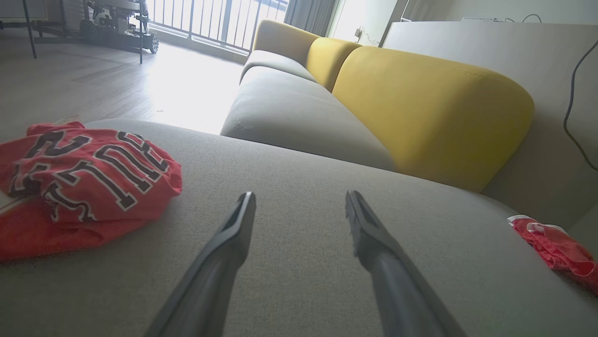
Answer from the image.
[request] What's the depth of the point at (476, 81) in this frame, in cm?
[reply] 61.0
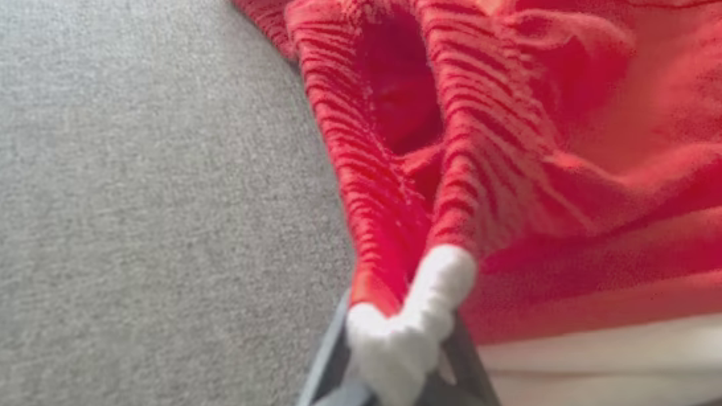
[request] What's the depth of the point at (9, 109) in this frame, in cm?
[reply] 16.5
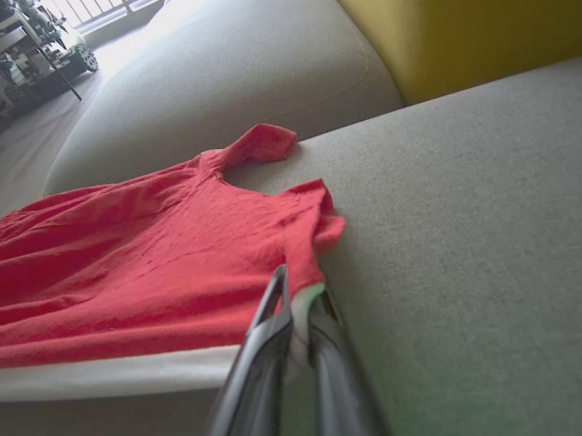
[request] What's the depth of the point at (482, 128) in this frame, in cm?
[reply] 22.1
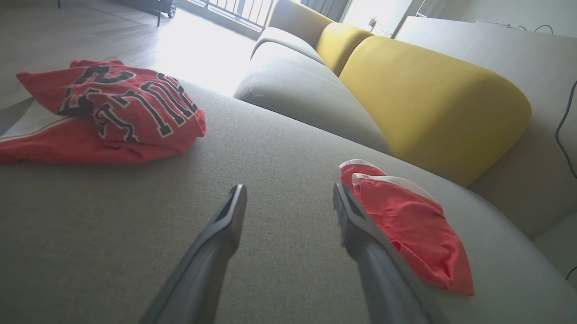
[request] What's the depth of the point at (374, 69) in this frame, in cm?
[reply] 109.3
